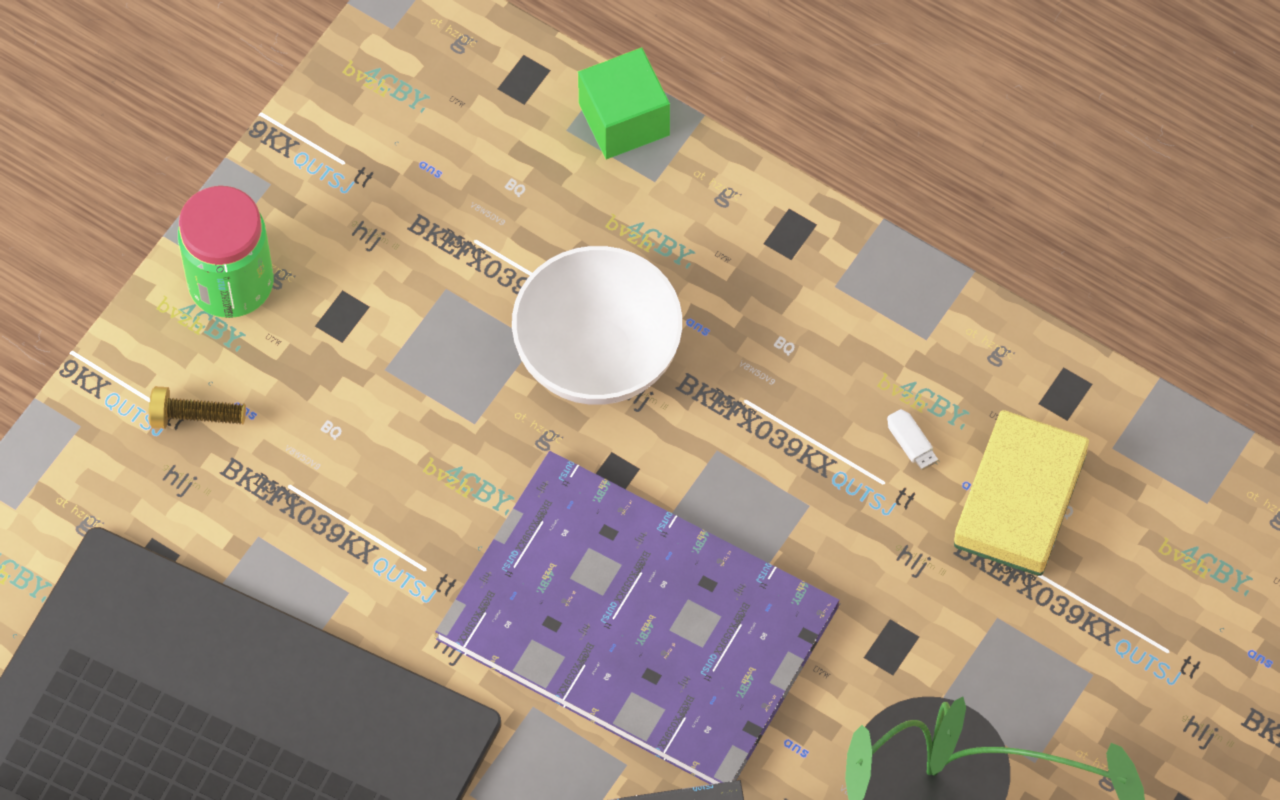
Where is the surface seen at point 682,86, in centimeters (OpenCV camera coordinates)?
(4.0, -29.8, 434.8)

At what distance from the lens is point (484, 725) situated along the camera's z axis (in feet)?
10.494

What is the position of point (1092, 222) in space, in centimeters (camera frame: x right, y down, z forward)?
(42.4, -16.6, 428.5)

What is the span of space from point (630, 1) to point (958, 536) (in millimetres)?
1260

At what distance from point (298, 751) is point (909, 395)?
516 mm

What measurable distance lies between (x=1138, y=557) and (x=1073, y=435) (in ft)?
0.323

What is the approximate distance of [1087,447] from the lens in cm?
327.7

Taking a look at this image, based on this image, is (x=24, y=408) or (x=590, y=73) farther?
(x=24, y=408)

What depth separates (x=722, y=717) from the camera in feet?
10.489

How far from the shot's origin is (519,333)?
3.302 meters

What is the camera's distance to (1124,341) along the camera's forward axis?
423.2cm

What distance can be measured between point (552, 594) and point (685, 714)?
131mm

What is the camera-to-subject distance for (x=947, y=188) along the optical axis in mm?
4301

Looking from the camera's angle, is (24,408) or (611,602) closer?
(611,602)

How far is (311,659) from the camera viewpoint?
10.565 feet

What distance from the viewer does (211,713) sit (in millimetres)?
3203

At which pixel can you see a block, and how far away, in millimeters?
(624, 103), 3364 millimeters

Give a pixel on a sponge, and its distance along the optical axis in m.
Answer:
[1021,493], 3.255 m
